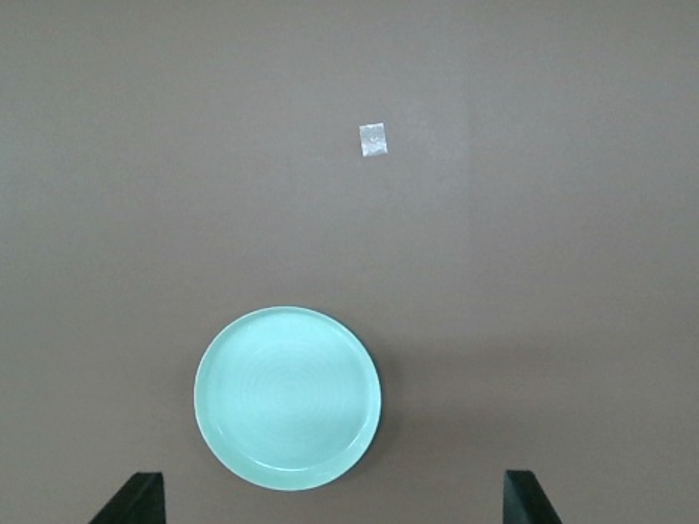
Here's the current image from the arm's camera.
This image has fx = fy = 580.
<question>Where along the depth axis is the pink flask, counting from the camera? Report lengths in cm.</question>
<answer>I'd need a view that shows the pink flask, and this one doesn't.</answer>
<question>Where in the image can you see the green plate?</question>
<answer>(x=288, y=398)</answer>
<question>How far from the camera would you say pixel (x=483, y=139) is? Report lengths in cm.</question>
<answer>approx. 54.6 cm</answer>
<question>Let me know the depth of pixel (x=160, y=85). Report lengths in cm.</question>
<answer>approx. 56.5 cm</answer>
